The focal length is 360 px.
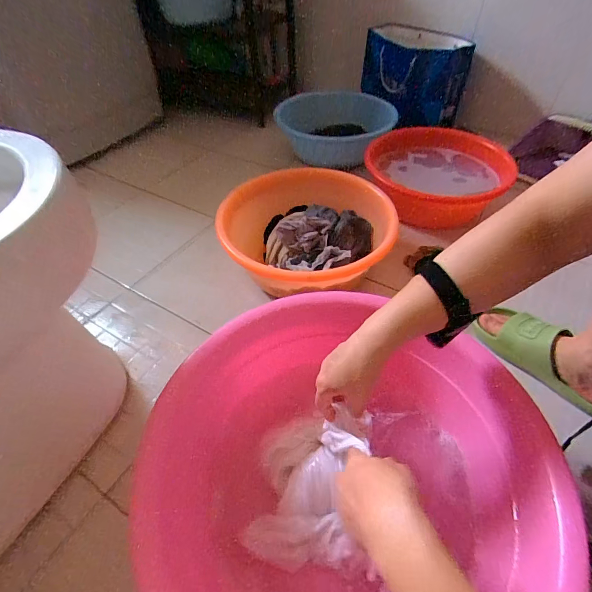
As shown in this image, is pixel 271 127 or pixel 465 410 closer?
pixel 465 410

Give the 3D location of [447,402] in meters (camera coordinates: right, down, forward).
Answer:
(0.221, 0.156, 0.519)

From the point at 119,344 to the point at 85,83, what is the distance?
0.711 m

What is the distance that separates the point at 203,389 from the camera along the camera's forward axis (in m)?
0.509

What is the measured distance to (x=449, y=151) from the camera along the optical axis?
101.6 cm

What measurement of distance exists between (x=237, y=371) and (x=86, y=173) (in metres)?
1.040

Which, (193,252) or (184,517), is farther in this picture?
(193,252)

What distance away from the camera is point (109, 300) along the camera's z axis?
2.533ft

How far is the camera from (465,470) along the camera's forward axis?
0.492m

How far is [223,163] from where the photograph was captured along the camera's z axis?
127.5 centimetres

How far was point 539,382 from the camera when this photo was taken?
621 millimetres

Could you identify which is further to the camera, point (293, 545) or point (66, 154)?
point (66, 154)

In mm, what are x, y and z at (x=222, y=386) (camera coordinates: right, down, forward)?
(-108, 133, 521)

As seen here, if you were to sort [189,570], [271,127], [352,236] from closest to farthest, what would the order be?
[189,570] < [352,236] < [271,127]

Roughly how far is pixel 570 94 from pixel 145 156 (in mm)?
1334

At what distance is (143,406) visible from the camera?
0.611 m

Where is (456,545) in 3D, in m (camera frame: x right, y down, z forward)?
(0.197, 0.306, 0.437)

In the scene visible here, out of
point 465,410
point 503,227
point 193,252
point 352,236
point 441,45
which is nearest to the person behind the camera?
point 503,227

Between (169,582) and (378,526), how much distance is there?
294 mm

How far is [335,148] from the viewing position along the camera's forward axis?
39.52 inches

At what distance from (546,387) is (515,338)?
9.6 cm

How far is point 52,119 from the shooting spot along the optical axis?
108.1cm

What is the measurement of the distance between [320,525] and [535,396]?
1.424 feet
